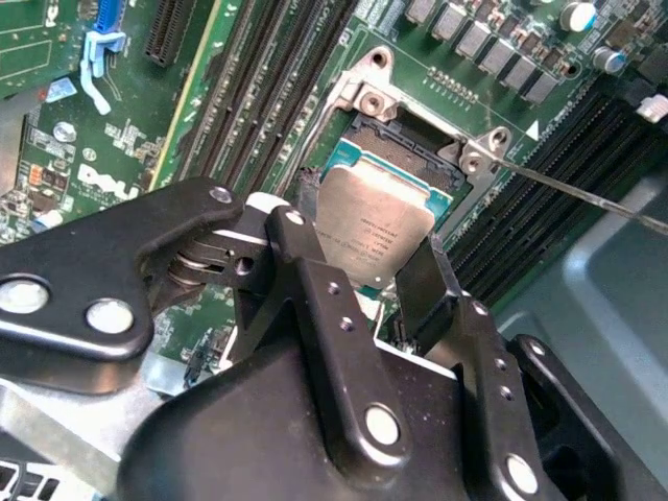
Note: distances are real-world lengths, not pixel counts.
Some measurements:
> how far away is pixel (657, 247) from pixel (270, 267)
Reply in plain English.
Straight-line distance, pixel (270, 267) to pixel (657, 247): 151 mm.
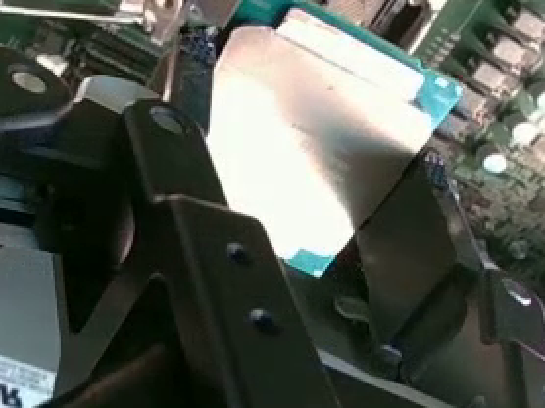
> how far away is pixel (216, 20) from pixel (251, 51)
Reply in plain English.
Straight-line distance, pixel (251, 51) to pixel (216, 20): 115 mm.
